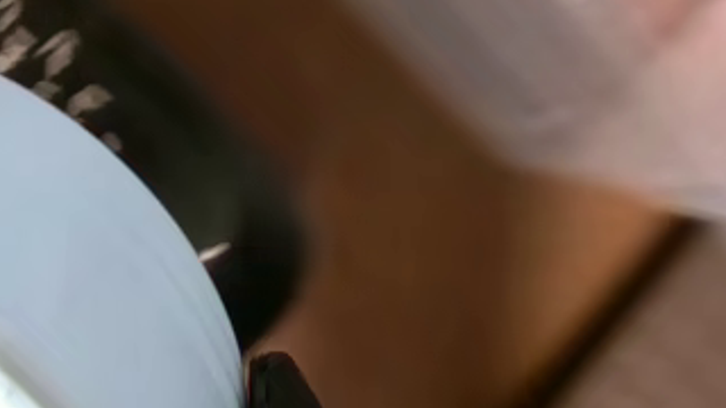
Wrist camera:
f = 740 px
1. What is the distance between the camera and the spot at [21, 227]? Tell me briefly.
Close to 7.3 centimetres.
2. distance from camera to the spot at [647, 94]? Tell me briefly.
About 25.9 centimetres from the camera.
3. Which of the spot at [5, 180] and the spot at [352, 105] is at the front, depth-wise? Tell me briefly.
The spot at [5, 180] is nearer.
4. What is the depth value of the spot at [100, 313]? Tell me briefly.
The spot at [100, 313] sits about 7.5 centimetres away.
